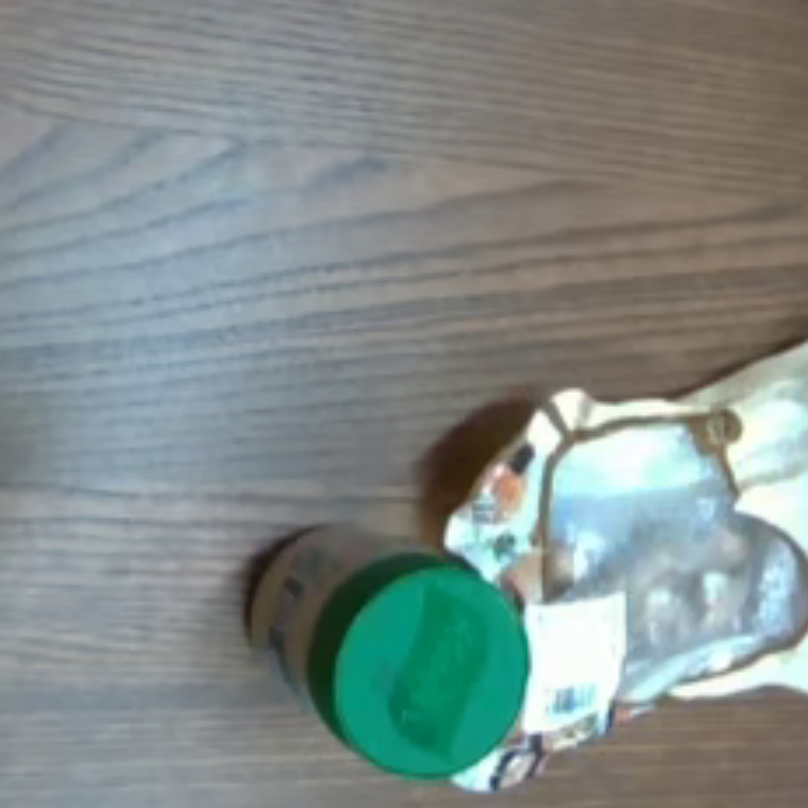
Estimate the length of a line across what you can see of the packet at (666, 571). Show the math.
Actual span ~ 12.3 cm
Opposite edges: (630, 402), (693, 692)
Apparent span = sqrt((693 - 630)**2 + (692 - 402)**2) = 297 px
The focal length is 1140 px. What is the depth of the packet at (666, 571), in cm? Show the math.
Depth = focal length * actual span / apparent span = 1140 * 12.3 / 297 = 47.2 cm
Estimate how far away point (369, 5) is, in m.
0.406
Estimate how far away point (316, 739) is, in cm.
42.4
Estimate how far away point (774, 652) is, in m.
0.468
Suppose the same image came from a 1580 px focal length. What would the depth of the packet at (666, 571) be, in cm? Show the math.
Depth = focal length * actual span / apparent span = 1580 * 12.3 / 297 = 65.4 cm
